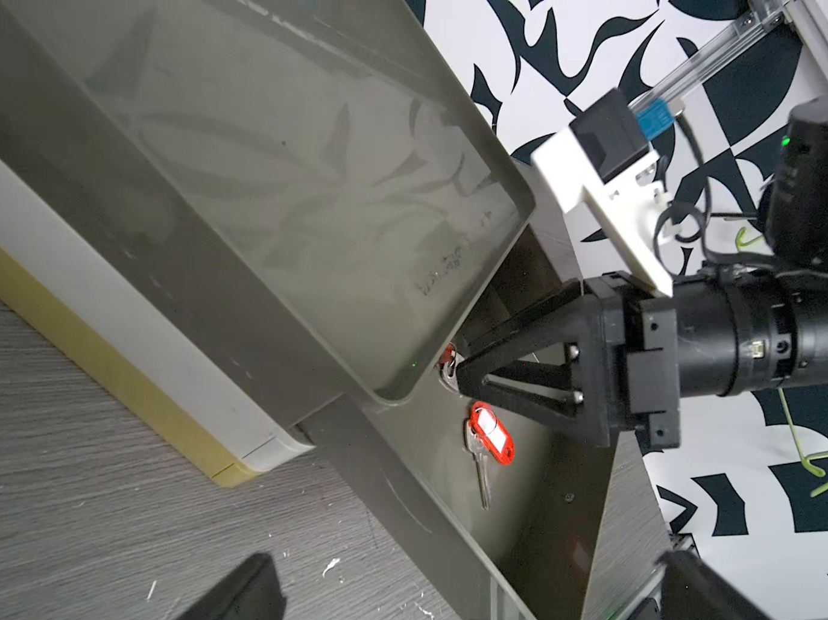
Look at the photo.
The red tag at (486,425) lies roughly 7 inches from the fingertips.
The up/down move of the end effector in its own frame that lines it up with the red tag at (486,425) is 3 inches down.
